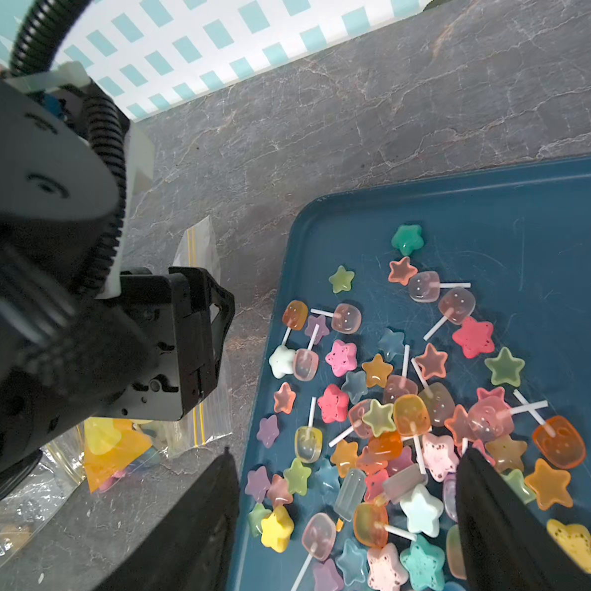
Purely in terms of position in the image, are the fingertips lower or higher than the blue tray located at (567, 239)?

lower

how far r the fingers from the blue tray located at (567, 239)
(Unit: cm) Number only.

20.9

